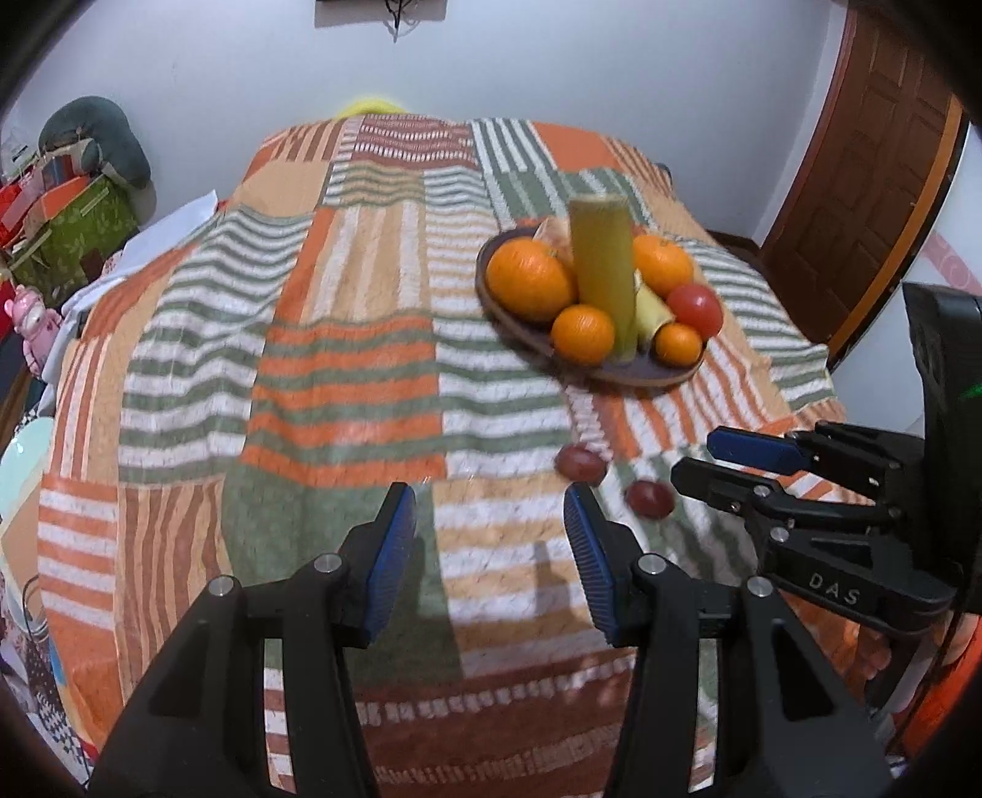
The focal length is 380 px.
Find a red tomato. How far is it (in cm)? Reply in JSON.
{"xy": [693, 303], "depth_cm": 24.5}
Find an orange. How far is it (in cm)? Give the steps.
Position in the image: (533, 286)
Edge pixels: (502, 306), (555, 257)
Apparent span = √((555 − 502)² + (306 − 257)²) = 72 px
True span ≈ 4.6 cm
Distance from the camera = focal length × true span ÷ apparent span = 380 × 4.6 ÷ 72 = 24.3 cm
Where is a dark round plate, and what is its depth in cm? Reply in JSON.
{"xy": [642, 372], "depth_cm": 24.6}
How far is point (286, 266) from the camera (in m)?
0.26
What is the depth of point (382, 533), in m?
0.09
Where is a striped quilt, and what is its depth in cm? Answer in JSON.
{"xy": [308, 356], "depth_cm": 21.7}
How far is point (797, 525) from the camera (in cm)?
9.3
